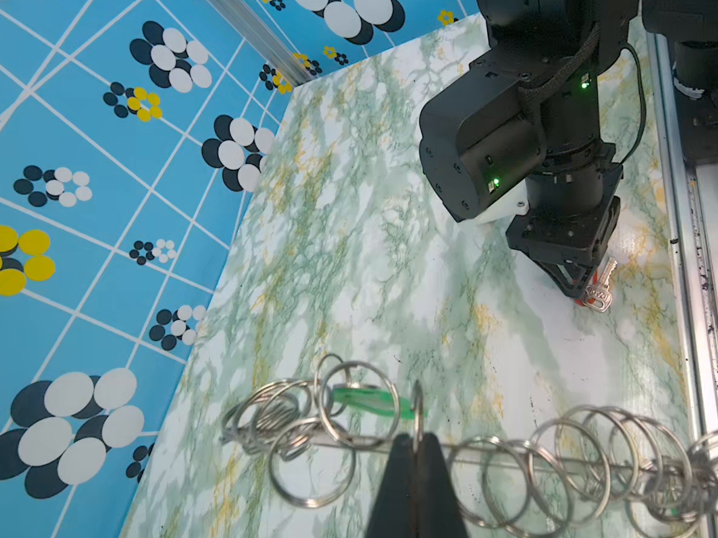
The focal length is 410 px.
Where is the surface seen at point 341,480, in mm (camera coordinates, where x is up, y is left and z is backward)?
(-210, 13, -469)

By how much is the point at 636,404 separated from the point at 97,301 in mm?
721

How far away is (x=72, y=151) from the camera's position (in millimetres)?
655

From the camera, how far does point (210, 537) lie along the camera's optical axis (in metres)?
0.561

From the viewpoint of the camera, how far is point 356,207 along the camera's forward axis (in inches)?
24.84

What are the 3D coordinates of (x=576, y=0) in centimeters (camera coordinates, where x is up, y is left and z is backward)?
(12.3, -10.7, -17.4)

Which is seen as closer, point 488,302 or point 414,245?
point 488,302

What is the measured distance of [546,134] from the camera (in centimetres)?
23.7

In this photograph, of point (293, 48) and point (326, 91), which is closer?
point (326, 91)

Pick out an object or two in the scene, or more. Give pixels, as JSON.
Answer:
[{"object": "keyring", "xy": [585, 466]}, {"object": "green tag", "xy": [362, 396]}]

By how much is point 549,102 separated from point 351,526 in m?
0.418

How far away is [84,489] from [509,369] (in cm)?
64.0

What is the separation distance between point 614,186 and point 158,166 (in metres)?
0.718

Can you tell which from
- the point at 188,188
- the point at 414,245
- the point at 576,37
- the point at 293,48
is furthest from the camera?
the point at 293,48

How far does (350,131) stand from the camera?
725 mm

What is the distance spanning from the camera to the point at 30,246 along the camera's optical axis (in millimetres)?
623

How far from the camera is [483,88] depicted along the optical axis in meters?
0.212

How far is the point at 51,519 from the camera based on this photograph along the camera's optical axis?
653 millimetres
